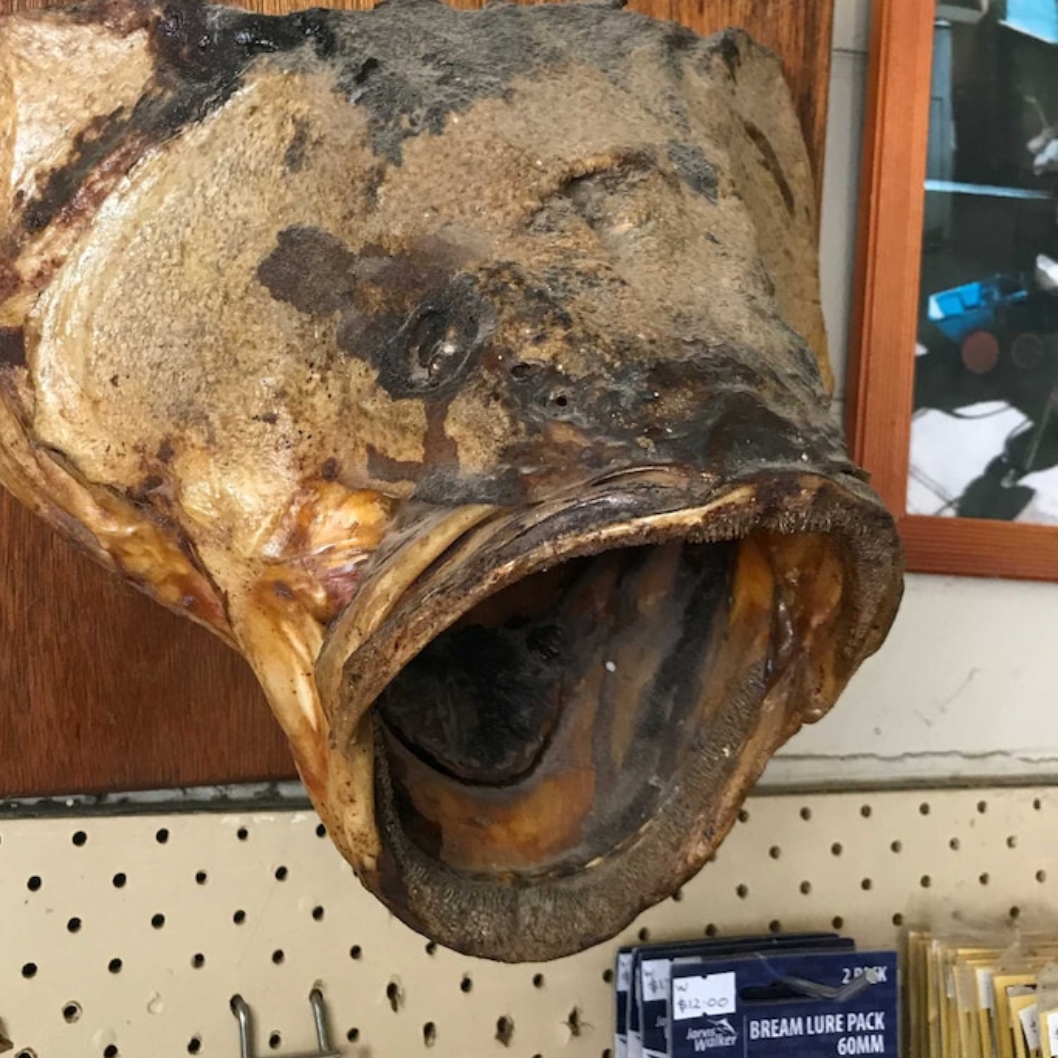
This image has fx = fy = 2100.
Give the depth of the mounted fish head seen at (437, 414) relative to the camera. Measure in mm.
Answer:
595 mm
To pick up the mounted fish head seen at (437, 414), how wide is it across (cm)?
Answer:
26.5 cm
